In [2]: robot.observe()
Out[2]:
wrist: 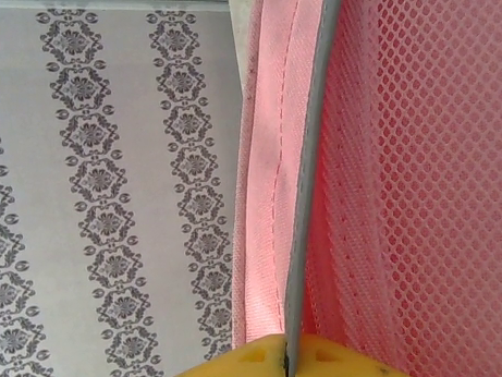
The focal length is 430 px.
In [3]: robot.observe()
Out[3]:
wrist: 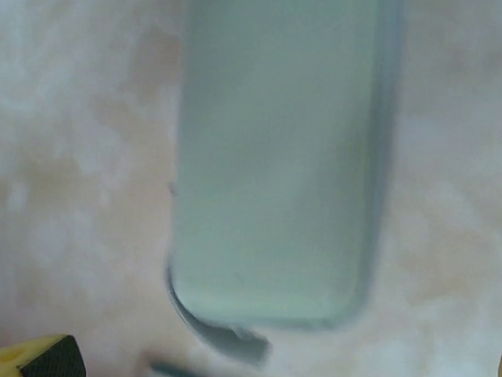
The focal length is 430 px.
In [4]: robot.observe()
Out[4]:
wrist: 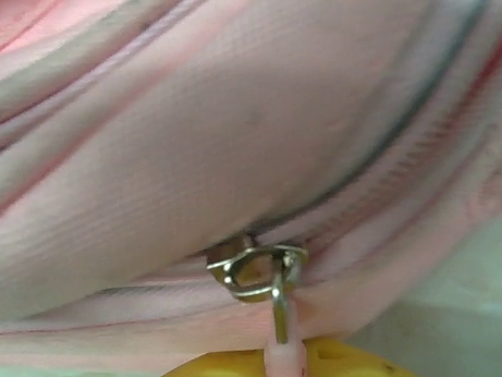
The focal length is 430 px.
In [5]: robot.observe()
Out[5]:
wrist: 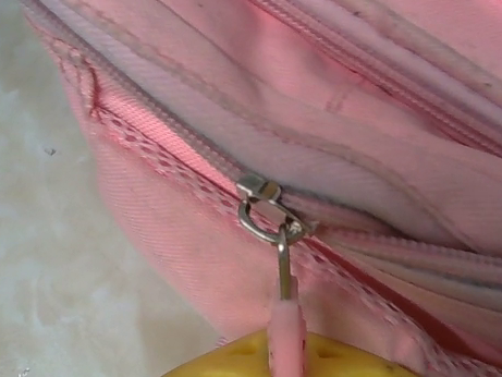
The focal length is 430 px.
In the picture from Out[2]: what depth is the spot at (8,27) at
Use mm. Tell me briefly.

538 mm.

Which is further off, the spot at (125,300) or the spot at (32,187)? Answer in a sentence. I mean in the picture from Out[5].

That's the spot at (32,187).

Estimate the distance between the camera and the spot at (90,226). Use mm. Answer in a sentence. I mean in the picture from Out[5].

It's about 180 mm away.

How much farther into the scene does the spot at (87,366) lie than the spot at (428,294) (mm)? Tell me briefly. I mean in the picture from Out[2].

Roughly 501 mm.

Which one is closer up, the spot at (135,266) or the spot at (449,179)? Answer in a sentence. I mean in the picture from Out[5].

The spot at (449,179) is closer to the camera.

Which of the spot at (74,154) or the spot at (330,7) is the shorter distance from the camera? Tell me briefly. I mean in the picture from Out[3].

Closer: the spot at (330,7)

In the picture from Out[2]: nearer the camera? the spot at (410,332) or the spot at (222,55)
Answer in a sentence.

The spot at (410,332) sits closer.

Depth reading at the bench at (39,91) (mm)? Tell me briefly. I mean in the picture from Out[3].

Looks like 231 mm.

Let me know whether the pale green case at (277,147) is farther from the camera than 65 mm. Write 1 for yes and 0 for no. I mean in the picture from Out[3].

1

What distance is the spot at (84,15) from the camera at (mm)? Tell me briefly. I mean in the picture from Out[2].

Roughly 571 mm.

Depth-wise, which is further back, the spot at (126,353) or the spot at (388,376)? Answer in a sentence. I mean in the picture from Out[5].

My answer is the spot at (126,353).

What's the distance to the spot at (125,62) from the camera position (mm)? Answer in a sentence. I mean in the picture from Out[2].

It's roughly 596 mm from the lens.

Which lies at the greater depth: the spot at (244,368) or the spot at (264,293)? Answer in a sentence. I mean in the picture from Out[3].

I think the spot at (244,368).

